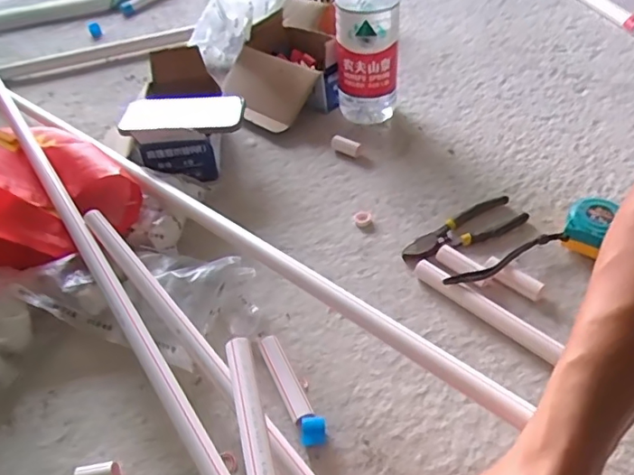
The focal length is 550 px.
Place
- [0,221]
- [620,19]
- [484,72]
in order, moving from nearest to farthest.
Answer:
[0,221], [484,72], [620,19]

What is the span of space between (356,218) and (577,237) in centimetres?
24.8

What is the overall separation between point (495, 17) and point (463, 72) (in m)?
0.223

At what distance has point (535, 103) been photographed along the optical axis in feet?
2.739

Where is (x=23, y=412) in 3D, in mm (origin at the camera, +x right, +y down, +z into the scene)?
(-280, 167, 522)

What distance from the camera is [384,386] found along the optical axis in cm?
51.2

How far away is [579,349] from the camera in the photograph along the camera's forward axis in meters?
0.320

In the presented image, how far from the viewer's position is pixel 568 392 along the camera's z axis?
0.308 metres

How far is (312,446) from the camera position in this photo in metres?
0.471

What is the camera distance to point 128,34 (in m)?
1.153

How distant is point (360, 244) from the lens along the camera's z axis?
0.649 m

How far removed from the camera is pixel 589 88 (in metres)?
0.851

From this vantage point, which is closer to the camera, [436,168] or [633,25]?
[436,168]

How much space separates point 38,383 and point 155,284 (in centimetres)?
15.1

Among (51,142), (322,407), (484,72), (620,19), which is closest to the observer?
(322,407)

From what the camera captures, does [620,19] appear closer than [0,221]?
No

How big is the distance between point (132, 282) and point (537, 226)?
0.462 meters

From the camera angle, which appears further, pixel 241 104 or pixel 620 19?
pixel 620 19

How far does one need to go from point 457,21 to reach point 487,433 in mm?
844

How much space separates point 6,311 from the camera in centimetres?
57.4

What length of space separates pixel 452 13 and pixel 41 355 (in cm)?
94.8

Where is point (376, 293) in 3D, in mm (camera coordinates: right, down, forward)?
(64, 60, 594)

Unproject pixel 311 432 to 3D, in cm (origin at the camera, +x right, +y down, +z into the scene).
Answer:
(-0.5, 16.7, 46.9)
